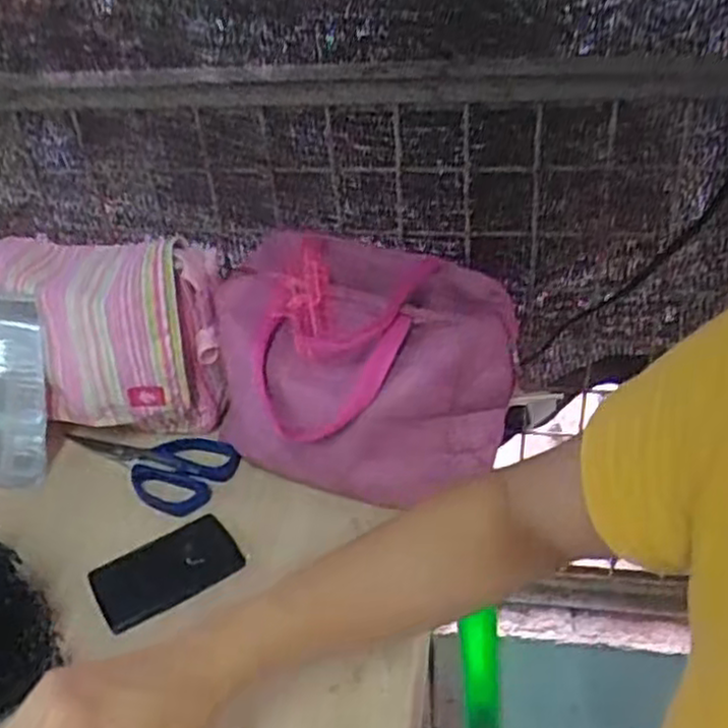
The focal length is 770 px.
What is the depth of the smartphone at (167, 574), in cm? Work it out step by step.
Edge pixels: (98, 606), (234, 539)
Actual size across the view ≈ 11.0 cm
Size in pixels = √((234 − 98)² + (606 − 539)²) = 152 px
Depth = focal length × actual size ÷ size in pixels = 770 × 11.0 ÷ 152 = 55.7 cm
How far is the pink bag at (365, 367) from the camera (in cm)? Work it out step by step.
Edge pixels: (220, 348), (517, 348)
Actual size across the view ≈ 23.8 cm
Size in pixels = 517 − 220 = 297 px
Depth = focal length × actual size ÷ size in pixels = 770 × 23.8 ÷ 297 = 61.7 cm
